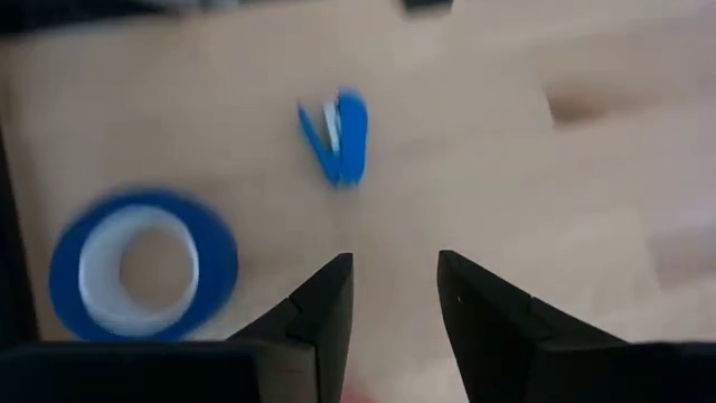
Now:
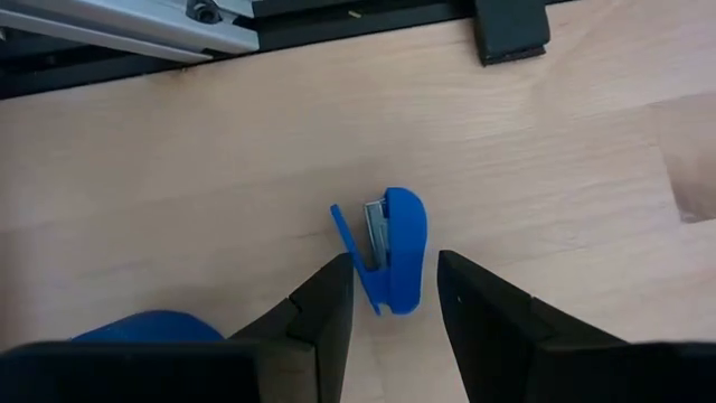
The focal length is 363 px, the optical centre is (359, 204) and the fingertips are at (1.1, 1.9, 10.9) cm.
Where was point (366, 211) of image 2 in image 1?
[324, 110]
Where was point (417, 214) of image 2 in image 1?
[361, 113]
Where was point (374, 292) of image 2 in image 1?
[331, 171]
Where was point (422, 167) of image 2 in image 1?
[365, 79]
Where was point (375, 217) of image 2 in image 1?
[330, 115]
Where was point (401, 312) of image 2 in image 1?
[351, 183]
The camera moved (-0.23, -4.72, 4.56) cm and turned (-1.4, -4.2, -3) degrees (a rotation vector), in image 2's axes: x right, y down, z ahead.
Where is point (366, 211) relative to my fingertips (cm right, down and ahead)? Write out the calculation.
In image 1: (324, 110)
Lens distortion: small
Without the rotation = (324, 110) rotated by (1.4, 4.2, 3) degrees = (356, 100)
Shift in y = 100 - 211 = -111 px
Pixels from centre = 100 - 204 = -104 px
Depth = (focal length * move down - pixels from centre * move ahead) / shift = (363 * (-4.72) - (-104) * 4.56) / (-111) = (-1713.36 - (-474.24)) / (-111) = -1239.12 / (-111) = 11.2 cm
Right of the camera = (x - centre x) * depth / focal length = (366 - 359) * 11.2 / 363 = 0.2 cm
Down from the camera = (y - centre y) * depth / focal length = (211 - 204) * 11.2 / 363 = 0.2 cm
Offset = (right, down, depth) - fingertips = (0.2, 0.2, 11.2) - (1.1, 1.9, 10.9) = (-0.9, -1.7, 0.3) cm
Between the fingers? maybe
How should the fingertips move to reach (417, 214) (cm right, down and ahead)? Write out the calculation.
In image 1: (361, 113)
Lens distortion: small
Without the rotation = (361, 113) rotated by (1.4, 4.2, 3) degrees = (393, 104)
Shift in y = 104 - 214 = -110 px
Pixels from centre = 104 - 204 = -100 px
Depth = (focal length * move down - pixels from centre * move ahead) / shift = (363 * (-4.72) - (-100) * 4.56) / (-110) = (-1713.36 - (-456)) / (-110) = -1257.36 / (-110) = 11.4 cm
Right of the camera = (x - centre x) * depth / focal length = (417 - 359) * 11.4 / 363 = 1.8 cm
Down from the camera = (y - centre y) * depth / focal length = (214 - 204) * 11.4 / 363 = 0.3 cm
Offset = (right, down, depth) - fingertips = (1.8, 0.3, 11.4) - (1.1, 1.9, 10.9) = (0.7, -1.6, 0.5) cm
Between the fingers? maybe
